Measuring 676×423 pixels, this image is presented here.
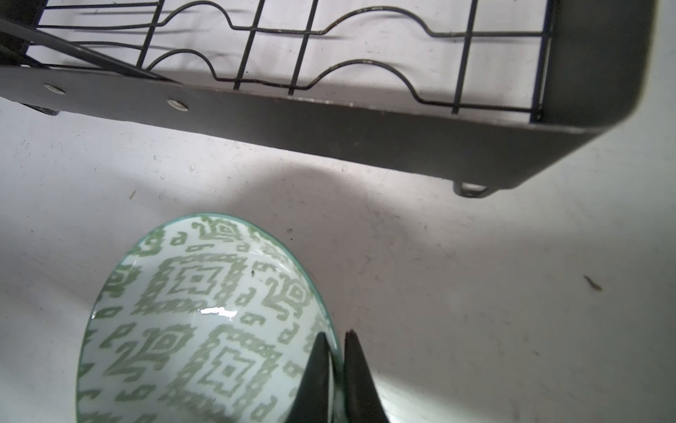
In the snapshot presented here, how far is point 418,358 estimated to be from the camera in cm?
12.4

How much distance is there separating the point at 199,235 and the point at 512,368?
161mm

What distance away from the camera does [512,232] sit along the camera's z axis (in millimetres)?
122

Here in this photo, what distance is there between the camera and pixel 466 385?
0.118 m

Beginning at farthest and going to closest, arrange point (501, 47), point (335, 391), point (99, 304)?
1. point (501, 47)
2. point (99, 304)
3. point (335, 391)

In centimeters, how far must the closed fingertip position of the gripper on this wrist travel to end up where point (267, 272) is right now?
5.7

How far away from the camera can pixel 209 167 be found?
171 mm

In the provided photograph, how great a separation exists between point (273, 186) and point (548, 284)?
15.9 centimetres

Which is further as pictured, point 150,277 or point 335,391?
point 150,277

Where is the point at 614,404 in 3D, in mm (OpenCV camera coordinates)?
(122, 80, 104)

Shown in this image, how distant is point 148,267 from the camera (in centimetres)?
11.1

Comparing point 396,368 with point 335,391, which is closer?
point 335,391

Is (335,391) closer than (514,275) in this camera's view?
Yes

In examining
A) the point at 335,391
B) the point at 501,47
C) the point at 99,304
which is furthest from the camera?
the point at 501,47

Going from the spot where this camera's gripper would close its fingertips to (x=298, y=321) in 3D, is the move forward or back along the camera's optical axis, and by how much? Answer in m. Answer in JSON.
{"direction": "forward", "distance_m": 0.037}

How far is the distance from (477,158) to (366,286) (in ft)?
0.276

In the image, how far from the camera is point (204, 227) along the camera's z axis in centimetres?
10.6

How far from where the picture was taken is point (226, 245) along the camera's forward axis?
0.391 ft

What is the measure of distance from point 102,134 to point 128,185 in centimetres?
5.9

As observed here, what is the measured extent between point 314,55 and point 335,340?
0.152 m

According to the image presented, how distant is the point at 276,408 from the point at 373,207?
11.2 cm

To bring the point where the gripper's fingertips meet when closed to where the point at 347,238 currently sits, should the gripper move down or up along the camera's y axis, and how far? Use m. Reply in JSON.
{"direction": "up", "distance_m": 0.034}

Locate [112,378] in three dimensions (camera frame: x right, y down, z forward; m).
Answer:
(-0.102, 0.072, 0.107)

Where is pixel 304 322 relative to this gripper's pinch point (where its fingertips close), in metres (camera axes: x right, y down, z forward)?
(-0.016, 0.008, 0.036)

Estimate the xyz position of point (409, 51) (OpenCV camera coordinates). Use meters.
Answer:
(0.042, -0.085, 0.137)

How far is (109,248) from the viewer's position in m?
0.183

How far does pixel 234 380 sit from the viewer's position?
13.0cm
